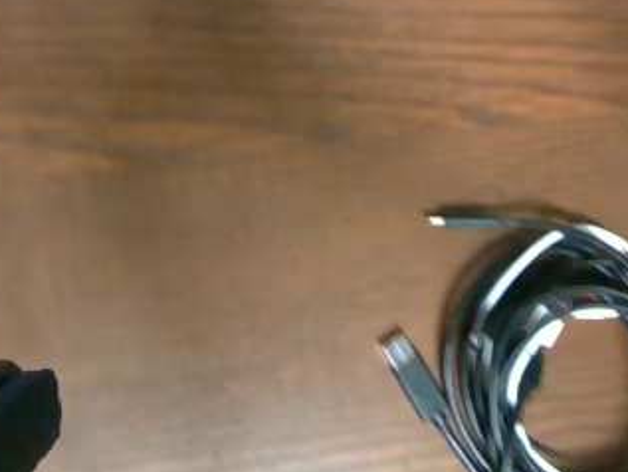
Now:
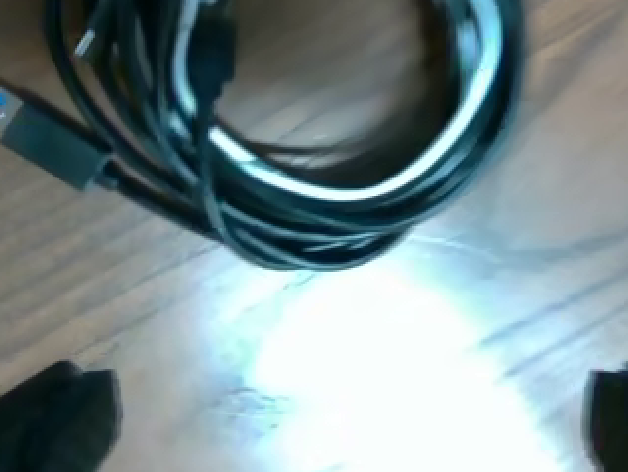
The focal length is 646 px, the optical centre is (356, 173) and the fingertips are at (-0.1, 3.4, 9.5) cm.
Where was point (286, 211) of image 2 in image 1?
out of view
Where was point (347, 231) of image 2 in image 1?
out of view
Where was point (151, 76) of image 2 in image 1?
[491, 376]
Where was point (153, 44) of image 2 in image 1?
[504, 359]
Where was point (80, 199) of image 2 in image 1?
[417, 424]
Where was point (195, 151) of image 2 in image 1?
[508, 428]
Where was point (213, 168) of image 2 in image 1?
[514, 446]
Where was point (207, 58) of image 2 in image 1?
[529, 377]
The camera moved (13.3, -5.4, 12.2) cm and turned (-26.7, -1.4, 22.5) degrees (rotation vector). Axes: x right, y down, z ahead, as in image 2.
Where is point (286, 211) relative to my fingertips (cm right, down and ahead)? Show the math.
Match in image 1: out of view, so can't triangulate
Depth by eye ~ 19.0 cm
Right of the camera = (x - centre x) * depth / focal length = (286 - 356) * 19.0 / 646 = -2.1 cm
Down from the camera = (y - centre y) * depth / focal length = (211 - 173) * 19.0 / 646 = 1.1 cm
Offset = (right, down, depth) - fingertips = (-2.1, 1.1, 19.0) - (-0.1, 3.4, 9.5) = (-2.0, -2.3, 9.5) cm
If I closed now, would that point be between the fingertips? no
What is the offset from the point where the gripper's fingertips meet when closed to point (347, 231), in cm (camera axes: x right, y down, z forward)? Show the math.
Match in image 1: out of view, so can't triangulate
Depth by eye ~ 19.4 cm
Right of the camera = (x - centre x) * depth / focal length = (347 - 356) * 19.4 / 646 = -0.3 cm
Down from the camera = (y - centre y) * depth / focal length = (231 - 173) * 19.4 / 646 = 1.7 cm
Offset = (right, down, depth) - fingertips = (-0.3, 1.7, 19.4) - (-0.1, 3.4, 9.5) = (-0.2, -1.7, 9.9) cm
If I closed now, would that point be between the fingertips? no
